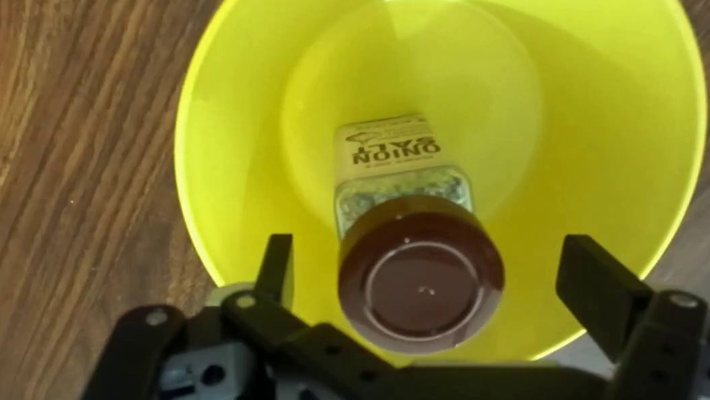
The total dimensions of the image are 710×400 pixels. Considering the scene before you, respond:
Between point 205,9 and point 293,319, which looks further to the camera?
point 205,9

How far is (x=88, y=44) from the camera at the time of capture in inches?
8.25

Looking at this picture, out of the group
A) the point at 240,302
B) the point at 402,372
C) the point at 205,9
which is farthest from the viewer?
the point at 205,9

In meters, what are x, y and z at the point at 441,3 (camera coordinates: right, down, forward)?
(0.035, -0.081, 0.205)

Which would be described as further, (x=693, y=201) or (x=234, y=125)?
(x=693, y=201)

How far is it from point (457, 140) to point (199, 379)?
0.16 meters

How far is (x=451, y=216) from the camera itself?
129 millimetres

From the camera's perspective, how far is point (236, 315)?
0.353 feet

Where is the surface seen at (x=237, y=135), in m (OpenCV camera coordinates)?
(-0.046, -0.025, 0.189)

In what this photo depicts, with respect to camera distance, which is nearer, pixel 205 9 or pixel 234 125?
pixel 234 125

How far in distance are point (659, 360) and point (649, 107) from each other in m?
0.12

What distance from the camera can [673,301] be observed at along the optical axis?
0.12 metres

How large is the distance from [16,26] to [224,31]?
0.12m

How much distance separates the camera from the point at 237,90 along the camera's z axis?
0.18m

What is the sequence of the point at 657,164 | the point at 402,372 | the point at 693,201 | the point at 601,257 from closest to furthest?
the point at 402,372, the point at 601,257, the point at 657,164, the point at 693,201

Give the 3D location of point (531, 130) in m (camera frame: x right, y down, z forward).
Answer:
(0.080, -0.032, 0.229)

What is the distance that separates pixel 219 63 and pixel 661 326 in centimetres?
13.8

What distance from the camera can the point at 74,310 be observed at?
0.26 metres

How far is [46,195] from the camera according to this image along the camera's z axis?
0.23m

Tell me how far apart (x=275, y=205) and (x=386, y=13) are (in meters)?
0.09

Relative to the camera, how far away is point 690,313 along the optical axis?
0.11m

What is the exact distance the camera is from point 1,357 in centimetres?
27.3

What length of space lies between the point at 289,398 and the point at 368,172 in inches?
3.18
